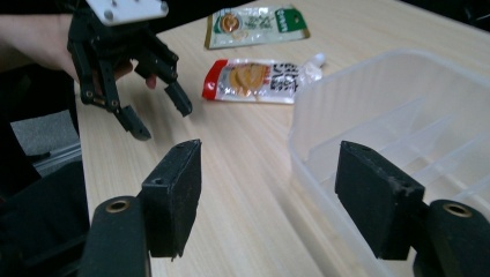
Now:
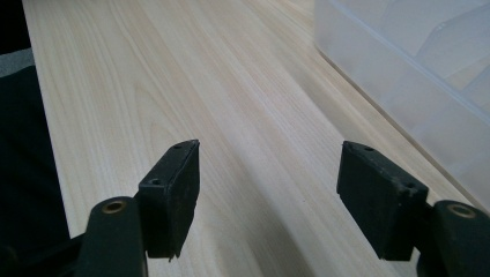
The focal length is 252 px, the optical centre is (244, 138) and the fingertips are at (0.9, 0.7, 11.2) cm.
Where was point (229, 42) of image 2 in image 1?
[230, 164]
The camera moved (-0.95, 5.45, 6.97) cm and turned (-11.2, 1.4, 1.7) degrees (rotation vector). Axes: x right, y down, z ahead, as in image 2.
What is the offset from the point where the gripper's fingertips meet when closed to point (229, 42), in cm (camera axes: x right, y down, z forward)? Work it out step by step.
In image 1: (230, 164)
Lens distortion: small
Corrected for the turn = (230, 164) rotated by (11.2, -1.4, -1.7) degrees = (224, 115)
Shift in y = 115 − 42 = 73 px
Pixels from centre = 115 − 138 = -23 px
Depth = (focal length × move down − pixels from centre × move ahead) ÷ shift = (252 × 5.45 − (-23) × 6.97) ÷ 73 = (1373.4 − (-160.31)) ÷ 73 = 1533.71 ÷ 73 = 21.0 cm
Right of the camera = (x − centre x) × depth ÷ focal length = (229 − 244) × 21.0 ÷ 252 = -1.2 cm
Down from the camera = (y − centre y) × depth ÷ focal length = (42 − 138) × 21.0 ÷ 252 = -8.0 cm
From the fingertips = (right, down, depth) − fingertips = (-1.2, -8.0, 21.0) − (0.9, 0.7, 11.2) = (-2.1, -8.7, 9.8) cm
Is that point where the fingertips would close? no
